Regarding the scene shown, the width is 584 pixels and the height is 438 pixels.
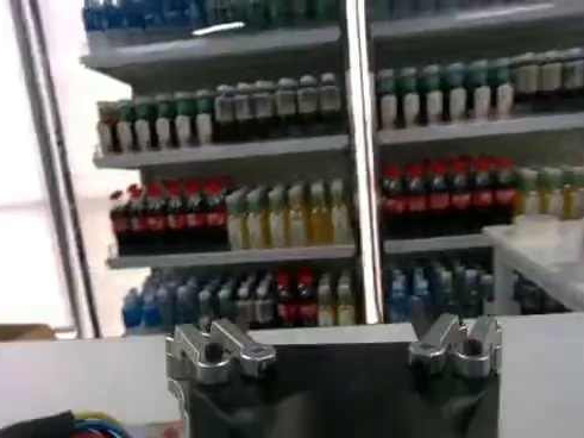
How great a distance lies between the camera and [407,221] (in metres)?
1.302

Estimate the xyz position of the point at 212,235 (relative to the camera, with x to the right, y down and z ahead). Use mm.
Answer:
(-280, 58, 1420)

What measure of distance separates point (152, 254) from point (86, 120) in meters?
1.073

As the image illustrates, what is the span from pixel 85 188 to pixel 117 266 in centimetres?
89.2

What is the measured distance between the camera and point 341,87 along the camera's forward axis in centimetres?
130.0

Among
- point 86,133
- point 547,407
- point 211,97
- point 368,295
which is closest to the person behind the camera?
point 547,407

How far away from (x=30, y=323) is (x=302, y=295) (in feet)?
5.960

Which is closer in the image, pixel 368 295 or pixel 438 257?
pixel 368 295

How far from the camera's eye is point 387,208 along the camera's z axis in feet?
4.186

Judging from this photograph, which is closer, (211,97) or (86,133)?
(211,97)

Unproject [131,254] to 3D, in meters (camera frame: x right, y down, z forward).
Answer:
(-0.570, 0.126, 1.445)

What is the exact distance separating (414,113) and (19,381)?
3.881 ft

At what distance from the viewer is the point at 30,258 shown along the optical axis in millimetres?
2272

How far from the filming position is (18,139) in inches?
85.17

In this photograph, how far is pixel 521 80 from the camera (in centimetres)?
119.0

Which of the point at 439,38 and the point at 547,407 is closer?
the point at 547,407

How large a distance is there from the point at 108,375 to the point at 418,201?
1.025 meters

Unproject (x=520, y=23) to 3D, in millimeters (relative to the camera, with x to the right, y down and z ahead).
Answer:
(734, -629, 1216)

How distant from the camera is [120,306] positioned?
2.228 metres

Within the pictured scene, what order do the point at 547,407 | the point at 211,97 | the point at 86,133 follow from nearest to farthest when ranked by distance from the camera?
the point at 547,407
the point at 211,97
the point at 86,133

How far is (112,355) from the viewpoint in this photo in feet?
1.868

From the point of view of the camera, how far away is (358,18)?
1.101 m

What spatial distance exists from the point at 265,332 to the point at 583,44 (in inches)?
65.05
